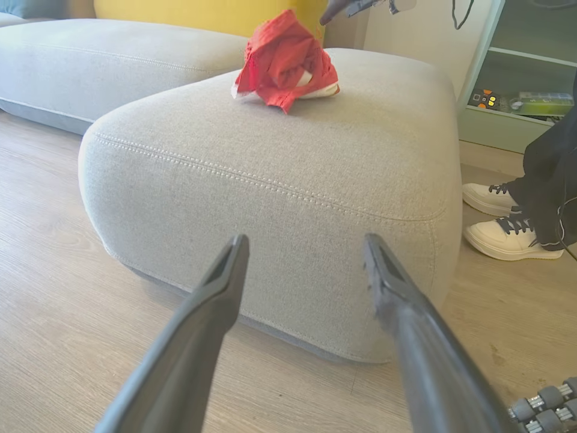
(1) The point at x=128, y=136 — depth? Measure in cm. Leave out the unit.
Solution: 41.3
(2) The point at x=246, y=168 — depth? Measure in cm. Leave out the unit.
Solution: 35.1
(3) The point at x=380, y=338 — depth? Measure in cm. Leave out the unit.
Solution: 35.8
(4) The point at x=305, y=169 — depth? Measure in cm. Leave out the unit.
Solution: 33.9
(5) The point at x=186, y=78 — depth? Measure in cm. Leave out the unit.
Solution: 80.6
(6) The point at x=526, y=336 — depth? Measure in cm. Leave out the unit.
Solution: 56.4
